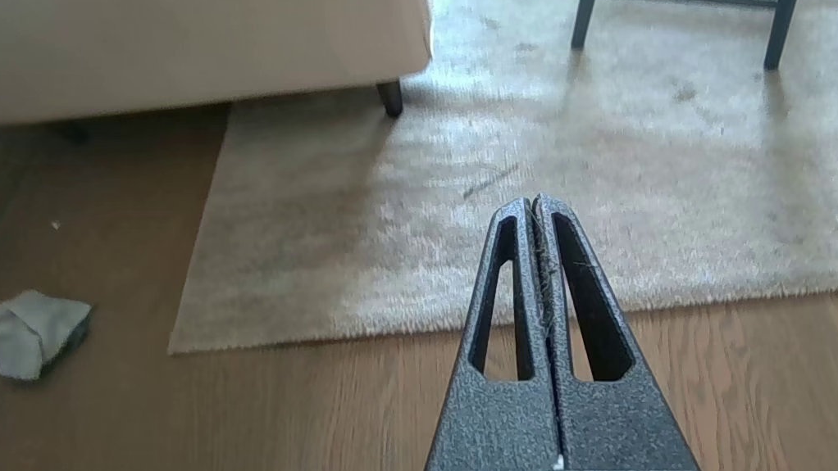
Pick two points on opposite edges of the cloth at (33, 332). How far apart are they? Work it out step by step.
Real size ≈ 12.7 cm
Edge pixels: (23, 379), (43, 294)
Apparent size = √((43 − 23)² + (379 − 294)²) = 87 px
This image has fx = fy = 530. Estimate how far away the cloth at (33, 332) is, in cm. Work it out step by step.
Depth = focal length × real size ÷ apparent size = 530 × 12.7 ÷ 87 = 77.4 cm
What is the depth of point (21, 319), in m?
0.77
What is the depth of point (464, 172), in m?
0.92
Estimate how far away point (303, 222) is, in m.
0.89
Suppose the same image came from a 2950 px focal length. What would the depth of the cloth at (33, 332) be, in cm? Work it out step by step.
Depth = focal length × real size ÷ apparent size = 2950 × 12.7 ÷ 87 = 430.6 cm
